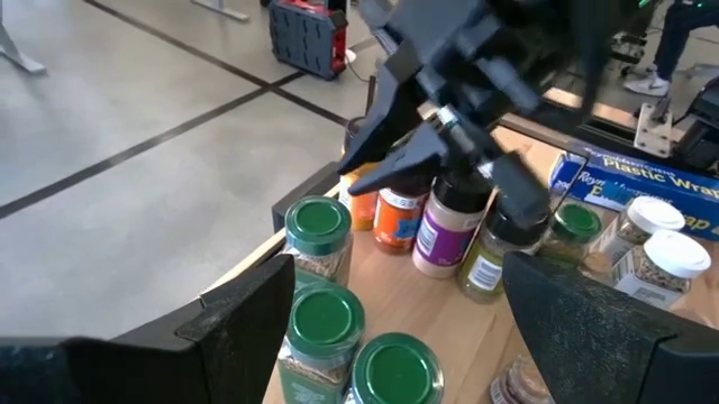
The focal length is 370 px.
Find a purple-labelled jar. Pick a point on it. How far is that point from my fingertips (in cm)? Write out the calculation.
Where the fingertips would meet: pixel (395, 268), depth ≈ 11.0 cm
Purple-labelled jar: pixel (443, 235), depth ≈ 30.3 cm
Forward = object depth - fingertip depth = 30.3 - 11.0 = 19.3 cm
Right of the fingertips ≈ 5.8 cm
Down from the fingertips ≈ 0.6 cm
Straight-line distance = sqrt(forward^2 + right^2 + down^2) = sqrt(19.3^2 + 5.8^2 + 0.6^2) = 20.2 cm
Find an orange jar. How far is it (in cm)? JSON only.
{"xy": [396, 219], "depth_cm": 32.7}
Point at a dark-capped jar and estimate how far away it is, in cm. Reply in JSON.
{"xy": [493, 253], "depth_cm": 28.7}
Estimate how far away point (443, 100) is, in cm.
20.7
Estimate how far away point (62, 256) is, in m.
1.334
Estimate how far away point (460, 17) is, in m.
0.153
